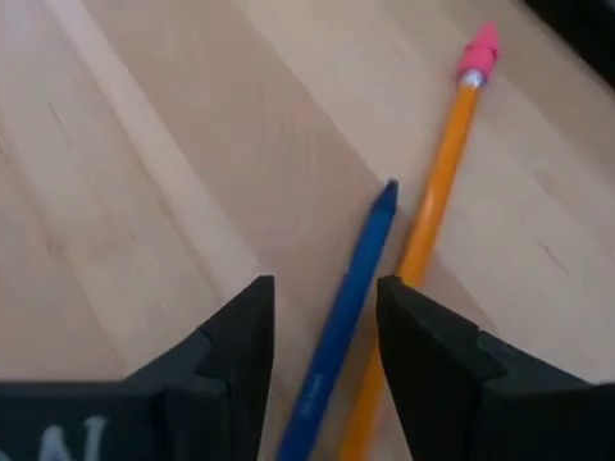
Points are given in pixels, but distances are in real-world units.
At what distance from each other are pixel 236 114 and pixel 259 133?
0.42 inches

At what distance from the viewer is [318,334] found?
12.0 centimetres

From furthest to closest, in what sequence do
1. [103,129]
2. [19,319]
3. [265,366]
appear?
[103,129] → [19,319] → [265,366]

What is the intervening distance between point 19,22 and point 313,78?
10.6 centimetres

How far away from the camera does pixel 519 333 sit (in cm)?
12.6

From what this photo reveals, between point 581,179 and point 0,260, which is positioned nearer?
point 0,260

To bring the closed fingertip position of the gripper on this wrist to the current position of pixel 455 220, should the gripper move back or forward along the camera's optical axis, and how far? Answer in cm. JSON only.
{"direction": "forward", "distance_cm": 2.6}

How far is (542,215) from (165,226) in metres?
0.122

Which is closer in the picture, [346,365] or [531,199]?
[346,365]

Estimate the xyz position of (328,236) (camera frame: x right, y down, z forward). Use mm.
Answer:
(6, 2, 130)

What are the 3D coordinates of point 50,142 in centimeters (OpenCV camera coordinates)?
(-8.3, -2.8, 13.0)

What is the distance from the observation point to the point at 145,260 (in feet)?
0.398

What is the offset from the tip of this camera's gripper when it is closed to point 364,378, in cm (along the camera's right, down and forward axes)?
(0.9, 2.3, 0.8)

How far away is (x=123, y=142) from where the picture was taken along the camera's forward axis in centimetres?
13.2

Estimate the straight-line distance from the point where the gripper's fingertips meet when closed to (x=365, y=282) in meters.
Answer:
0.017

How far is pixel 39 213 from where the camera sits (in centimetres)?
12.2

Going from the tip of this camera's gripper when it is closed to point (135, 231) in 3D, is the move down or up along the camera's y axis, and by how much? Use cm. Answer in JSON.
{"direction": "up", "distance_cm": 1.8}

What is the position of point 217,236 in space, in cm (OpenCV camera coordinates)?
(-2.8, 0.2, 12.6)

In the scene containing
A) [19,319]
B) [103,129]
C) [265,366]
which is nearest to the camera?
[265,366]

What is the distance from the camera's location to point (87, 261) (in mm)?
119

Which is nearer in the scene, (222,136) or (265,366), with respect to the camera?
(265,366)

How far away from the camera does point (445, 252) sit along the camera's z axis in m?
0.132

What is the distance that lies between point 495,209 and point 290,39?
0.094 meters

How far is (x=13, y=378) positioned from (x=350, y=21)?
0.526 feet

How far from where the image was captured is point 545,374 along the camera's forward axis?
0.205 ft

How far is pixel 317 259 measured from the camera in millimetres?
127

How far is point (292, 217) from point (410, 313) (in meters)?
0.056
